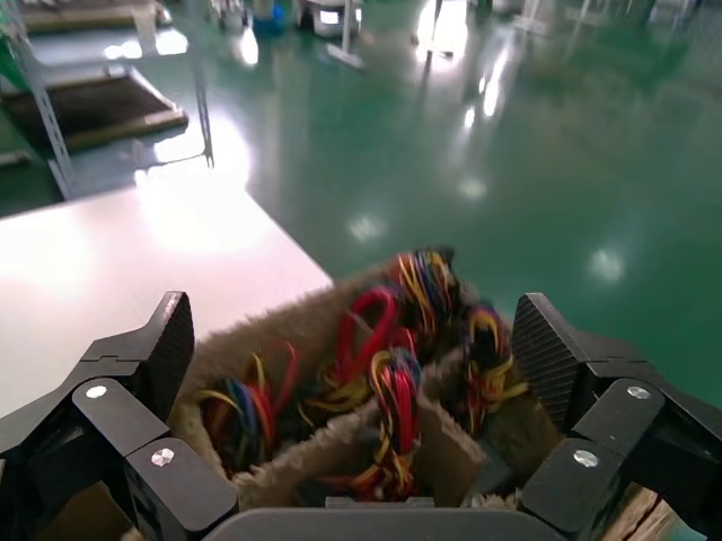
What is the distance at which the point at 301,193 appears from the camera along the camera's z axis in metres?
2.094

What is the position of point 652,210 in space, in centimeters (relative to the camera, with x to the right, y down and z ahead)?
(124.6, -25.9, 221.6)

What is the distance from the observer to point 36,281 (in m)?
0.752

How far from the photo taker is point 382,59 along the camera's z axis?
346.1cm

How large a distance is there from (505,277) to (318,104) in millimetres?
1606

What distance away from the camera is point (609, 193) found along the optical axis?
7.561ft

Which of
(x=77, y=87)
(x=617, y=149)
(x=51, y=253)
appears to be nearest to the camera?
(x=51, y=253)

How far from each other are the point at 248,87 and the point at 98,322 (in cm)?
257.1

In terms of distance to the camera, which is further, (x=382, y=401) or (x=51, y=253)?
(x=51, y=253)

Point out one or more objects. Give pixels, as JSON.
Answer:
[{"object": "wires", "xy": [380, 362]}]

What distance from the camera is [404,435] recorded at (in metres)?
0.328

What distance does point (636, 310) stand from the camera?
68.73 inches

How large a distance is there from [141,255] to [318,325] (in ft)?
1.788

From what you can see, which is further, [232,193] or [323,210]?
[323,210]

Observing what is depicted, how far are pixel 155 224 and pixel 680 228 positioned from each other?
2092 millimetres

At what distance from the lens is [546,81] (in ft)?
10.926

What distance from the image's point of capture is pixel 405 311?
0.407 meters

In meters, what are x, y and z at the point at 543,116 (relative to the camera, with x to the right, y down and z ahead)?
(1.027, -0.877, 2.896)
